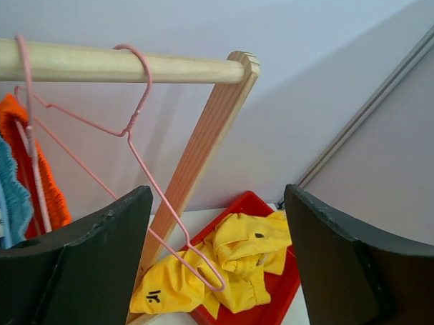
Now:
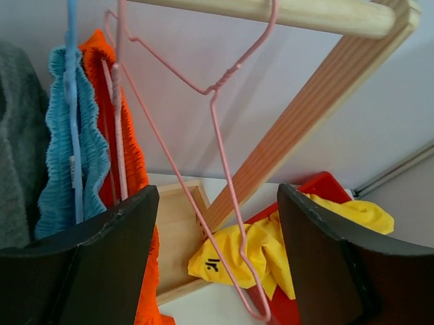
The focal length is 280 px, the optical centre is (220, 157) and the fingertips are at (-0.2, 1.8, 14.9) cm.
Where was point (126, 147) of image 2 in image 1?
[47, 193]
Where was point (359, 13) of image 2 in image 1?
[214, 69]
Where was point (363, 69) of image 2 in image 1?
[233, 105]
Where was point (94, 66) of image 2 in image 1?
[8, 128]
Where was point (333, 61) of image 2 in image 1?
[213, 101]
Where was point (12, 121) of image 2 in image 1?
out of view
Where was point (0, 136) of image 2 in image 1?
out of view
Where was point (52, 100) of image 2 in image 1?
out of view
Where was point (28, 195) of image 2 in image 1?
out of view
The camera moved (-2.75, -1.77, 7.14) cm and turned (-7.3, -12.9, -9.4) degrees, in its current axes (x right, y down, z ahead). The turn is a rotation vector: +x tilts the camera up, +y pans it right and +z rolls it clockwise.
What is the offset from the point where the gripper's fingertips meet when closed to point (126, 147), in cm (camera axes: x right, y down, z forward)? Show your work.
Match in image 1: (47, 193)
Lens distortion: small
With the camera's turn undone = (47, 193) rotated by (7.3, 12.9, 9.4) degrees = (124, 134)
Parallax in y = 134 − 147 = -13 px
Pixels from centre = 134 − 157 = -23 px
Depth = (focal length × move down − pixels from centre × move ahead) / parallax = (280 × (-1.77) − (-23) × 7.14) / (-13) = (-495.6 − (-164.22)) / (-13) = -331.38 / (-13) = 25.5 cm
Right of the camera = (x − centre x) × depth / focal length = (126 − 220) × 25.5 / 280 = -8.6 cm
Down from the camera = (y − centre y) × depth / focal length = (147 − 157) × 25.5 / 280 = -0.9 cm
From the fingertips = (right, down, depth) − fingertips = (-8.6, -0.9, 25.5) − (-0.2, 1.8, 14.9) = (-8.4, -2.7, 10.6) cm
Between the fingers? no
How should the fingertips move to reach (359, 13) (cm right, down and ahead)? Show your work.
Match in image 1: (214, 69)
Lens distortion: small
With the camera's turn undone = (214, 69) rotated by (7.3, 12.9, 9.4) degrees = (298, 30)
Parallax in x = 298 − 359 = -61 px
Pixels from centre = 298 − 220 = 78 px
Depth = (focal length × move right − pixels from centre × move ahead) / parallax = (280 × (-2.75) − 78 × 7.14) / (-61) = (-770 − 556.92) / (-61) = -1326.92 / (-61) = 21.8 cm
Right of the camera ≈ 11.0 cm
Down from the camera ≈ -11.3 cm
From the fingertips = (right, down, depth) − fingertips = (11.0, -11.3, 21.8) − (-0.2, 1.8, 14.9) = (11.2, -13.1, 6.9) cm
Between the fingers? no
